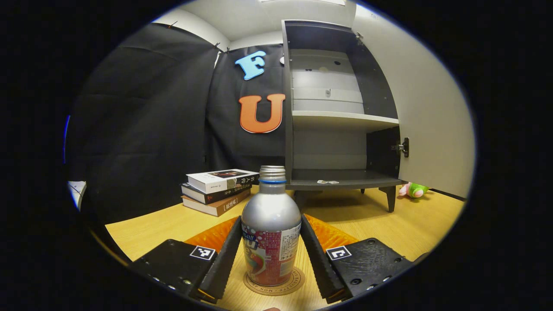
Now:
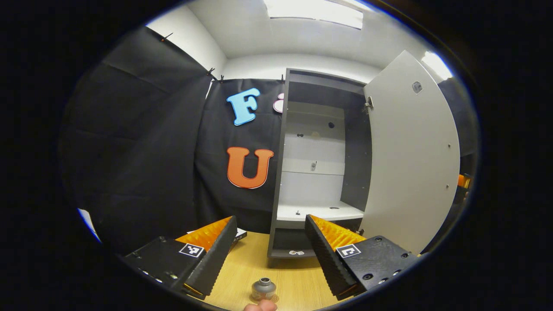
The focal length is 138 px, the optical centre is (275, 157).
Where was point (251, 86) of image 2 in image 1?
[256, 50]
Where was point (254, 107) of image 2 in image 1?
[261, 64]
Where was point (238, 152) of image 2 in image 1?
[250, 100]
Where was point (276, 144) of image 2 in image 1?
[287, 88]
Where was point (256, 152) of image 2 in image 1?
[269, 97]
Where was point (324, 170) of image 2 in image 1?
[340, 97]
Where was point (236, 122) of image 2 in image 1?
[245, 78]
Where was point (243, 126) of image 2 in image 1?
[253, 79]
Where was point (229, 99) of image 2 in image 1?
[237, 62]
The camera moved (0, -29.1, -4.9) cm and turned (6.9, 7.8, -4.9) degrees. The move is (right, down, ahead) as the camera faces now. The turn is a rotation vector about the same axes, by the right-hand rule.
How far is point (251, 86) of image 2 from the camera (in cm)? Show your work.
Match in image 1: (256, 50)
Lens distortion: too large to triangulate
Estimated depth ~ 100.0 cm
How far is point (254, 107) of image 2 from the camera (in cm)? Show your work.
Match in image 1: (261, 64)
Lens distortion: too large to triangulate
Estimated depth ~ 94.5 cm
